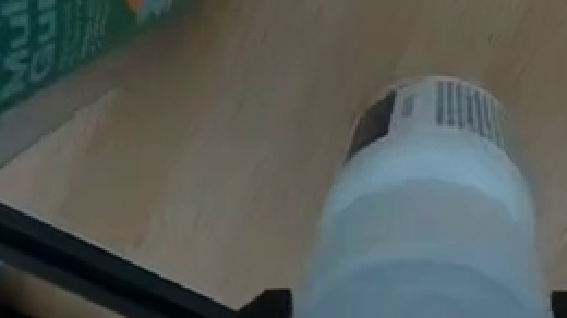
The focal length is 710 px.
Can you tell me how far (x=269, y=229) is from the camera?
154 millimetres

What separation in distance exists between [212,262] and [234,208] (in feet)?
0.051

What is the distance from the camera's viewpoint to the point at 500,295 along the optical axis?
0.276 feet

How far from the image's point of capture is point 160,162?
15.4cm

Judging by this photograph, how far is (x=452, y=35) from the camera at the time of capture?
5.10 inches

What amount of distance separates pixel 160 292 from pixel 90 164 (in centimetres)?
5.9

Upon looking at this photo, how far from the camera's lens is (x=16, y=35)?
74mm

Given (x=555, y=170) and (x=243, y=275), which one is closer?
(x=555, y=170)

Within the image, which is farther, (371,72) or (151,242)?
(151,242)

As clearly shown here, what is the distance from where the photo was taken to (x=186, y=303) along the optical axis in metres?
0.202

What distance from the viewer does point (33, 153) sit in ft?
0.522

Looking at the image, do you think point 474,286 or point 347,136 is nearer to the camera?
point 474,286

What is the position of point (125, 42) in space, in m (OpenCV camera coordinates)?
(-0.022, -0.016, 0.103)

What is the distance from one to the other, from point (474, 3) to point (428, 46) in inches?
0.45

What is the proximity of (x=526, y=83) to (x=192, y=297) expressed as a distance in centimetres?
11.3

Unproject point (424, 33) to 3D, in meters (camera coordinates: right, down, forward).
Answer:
(0.026, -0.023, 0.131)

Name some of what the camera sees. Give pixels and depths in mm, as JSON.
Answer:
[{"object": "small white medicine bottle", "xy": [419, 297], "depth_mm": 86}]

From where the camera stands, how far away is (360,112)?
0.139 m
